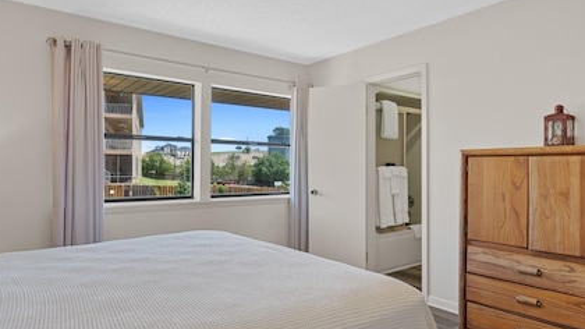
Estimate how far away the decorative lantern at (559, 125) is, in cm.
261.1
